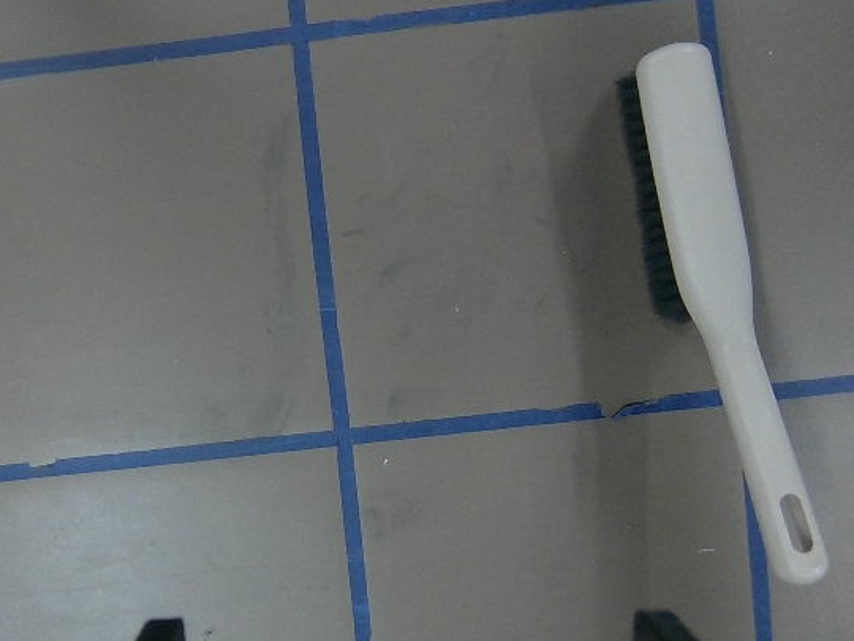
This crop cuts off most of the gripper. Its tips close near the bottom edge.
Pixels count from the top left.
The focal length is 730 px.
EE vertical move in image to aim at the brush ... up
the brush L/R of the jaws ... right
TCP to the brush along tool axis ... 9.1 in
